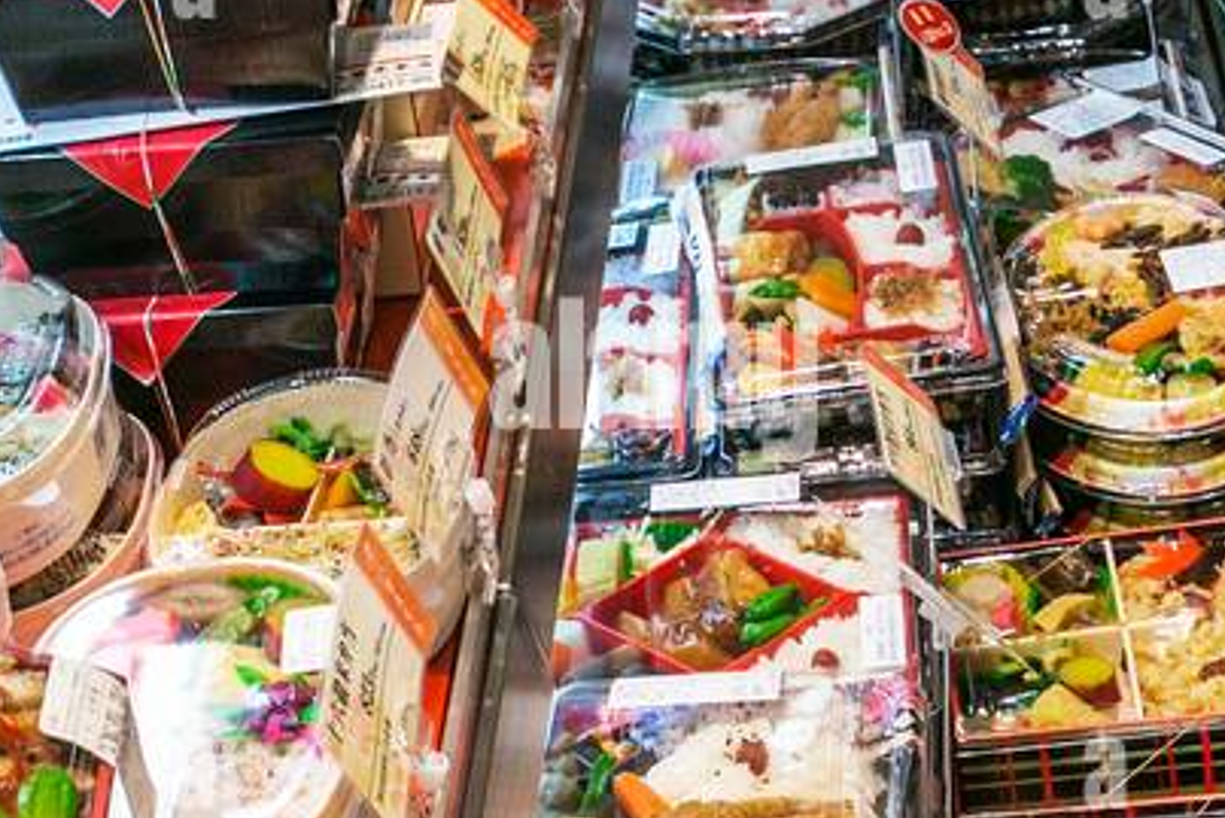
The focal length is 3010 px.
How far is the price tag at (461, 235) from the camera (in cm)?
229.5
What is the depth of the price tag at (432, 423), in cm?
197.0
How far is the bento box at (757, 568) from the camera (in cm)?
269.9
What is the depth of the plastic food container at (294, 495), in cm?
209.6
